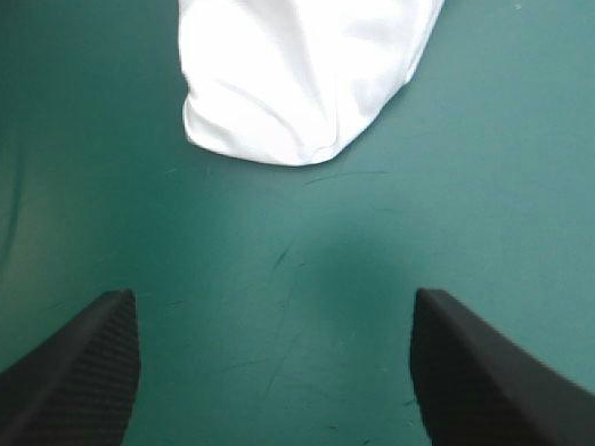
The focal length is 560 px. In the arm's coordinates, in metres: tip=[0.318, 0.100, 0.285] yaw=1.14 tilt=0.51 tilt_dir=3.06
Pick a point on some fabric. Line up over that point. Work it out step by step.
Fabric: at (304, 29)
Where the gripper would land: (333, 280)
Gap right in the picture ≈ -0.013 m
Gap up in the picture ≈ 0.137 m
Picture right, in the arm's axes = (cos(yaw), sin(yaw)) = (cos(1.14), sin(1.14)) = (0.418, 0.909)
Picture up, in the arm's axes = (-sin(yaw), cos(yaw)) = (-0.909, 0.418)
Move = gap right · picture right + gap up · picture up = -0.013 · (0.418, 0.909) + 0.137 · (-0.909, 0.418) = (-0.130, 0.045) m
Target = tip + move = (0.318, 0.100) + (-0.130, 0.045) = (0.188, 0.145) m
Distance to move = √((-0.130)² + 0.045²) = 0.138 m
Already lined up (within 0.02 m)? 0.138 ≥ 0.02, so no
